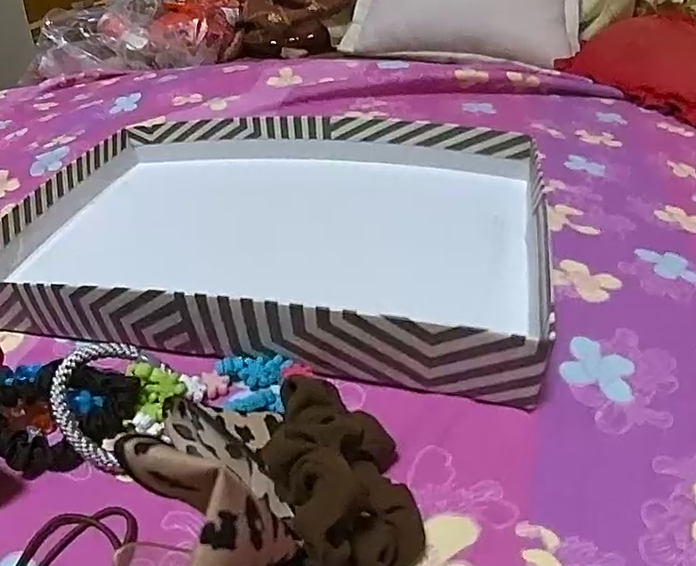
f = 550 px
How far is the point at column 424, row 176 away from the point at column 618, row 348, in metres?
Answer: 0.192 m
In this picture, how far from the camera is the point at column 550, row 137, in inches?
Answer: 18.5 in
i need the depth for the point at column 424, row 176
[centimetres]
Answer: 38.1 cm
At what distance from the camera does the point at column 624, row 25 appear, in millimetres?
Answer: 732 mm
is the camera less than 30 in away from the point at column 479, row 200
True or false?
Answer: true
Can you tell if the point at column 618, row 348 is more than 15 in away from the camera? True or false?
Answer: false
